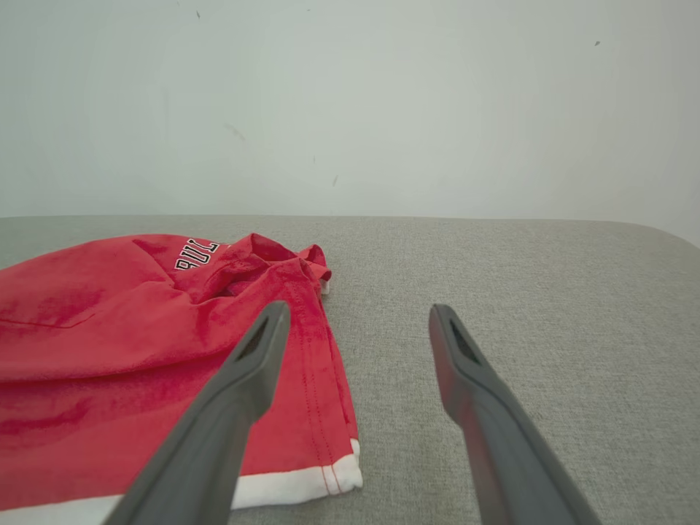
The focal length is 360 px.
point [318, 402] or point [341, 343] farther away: point [341, 343]
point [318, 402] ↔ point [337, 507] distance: 49 mm
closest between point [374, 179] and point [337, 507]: point [337, 507]
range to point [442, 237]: 371 mm
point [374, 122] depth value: 548 mm
